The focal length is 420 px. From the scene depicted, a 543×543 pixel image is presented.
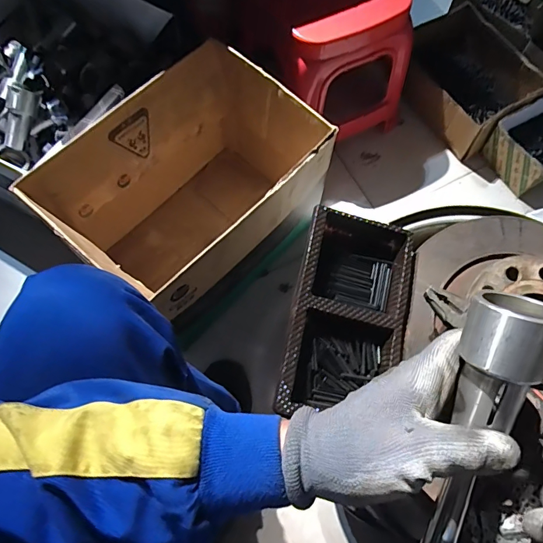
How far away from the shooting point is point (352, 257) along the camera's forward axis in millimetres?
477

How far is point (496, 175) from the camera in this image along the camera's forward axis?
0.906 m

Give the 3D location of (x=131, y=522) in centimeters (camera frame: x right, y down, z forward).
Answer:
(-7.6, 13.7, 22.4)

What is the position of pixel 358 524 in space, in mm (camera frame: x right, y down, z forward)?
(142, 412, 661)

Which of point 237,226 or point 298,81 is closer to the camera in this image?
point 237,226

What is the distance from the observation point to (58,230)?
545 millimetres

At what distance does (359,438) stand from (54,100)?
69.5 cm

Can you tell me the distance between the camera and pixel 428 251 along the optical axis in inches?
18.80

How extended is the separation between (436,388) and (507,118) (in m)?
0.795

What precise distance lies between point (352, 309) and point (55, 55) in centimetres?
61.8

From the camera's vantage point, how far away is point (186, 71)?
652mm

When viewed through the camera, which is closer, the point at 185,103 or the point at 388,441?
the point at 388,441

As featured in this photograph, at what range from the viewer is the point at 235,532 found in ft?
2.159

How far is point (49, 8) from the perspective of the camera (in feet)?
2.329

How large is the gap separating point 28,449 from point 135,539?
0.075 metres

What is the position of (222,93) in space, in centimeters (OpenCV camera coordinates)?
(-8.0, -29.2, 72.0)

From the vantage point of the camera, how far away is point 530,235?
479 millimetres

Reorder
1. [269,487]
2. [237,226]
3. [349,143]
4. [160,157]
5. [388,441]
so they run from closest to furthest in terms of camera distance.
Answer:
[388,441]
[269,487]
[237,226]
[160,157]
[349,143]

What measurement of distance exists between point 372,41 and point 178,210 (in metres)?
0.459

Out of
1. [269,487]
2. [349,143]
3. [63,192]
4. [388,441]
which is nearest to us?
[388,441]

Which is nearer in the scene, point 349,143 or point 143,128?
point 143,128

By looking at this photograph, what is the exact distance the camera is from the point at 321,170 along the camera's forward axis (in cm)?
67.0

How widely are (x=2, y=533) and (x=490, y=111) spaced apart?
3.315ft
